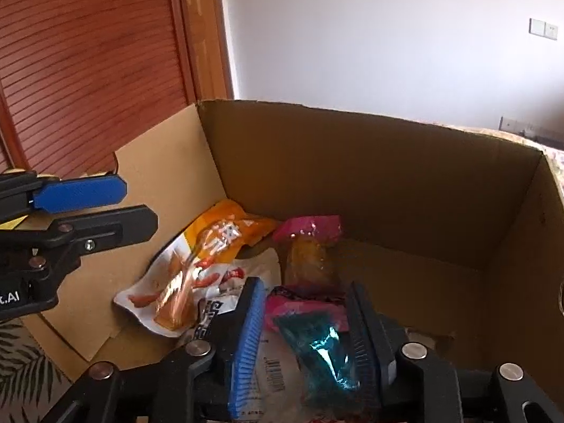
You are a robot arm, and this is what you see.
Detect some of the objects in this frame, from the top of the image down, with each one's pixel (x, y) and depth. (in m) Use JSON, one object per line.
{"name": "white wall switch", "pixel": [537, 27], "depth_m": 1.218}
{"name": "orange snack package", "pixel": [196, 259], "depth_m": 0.273}
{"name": "pink snack package", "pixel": [309, 271], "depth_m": 0.240}

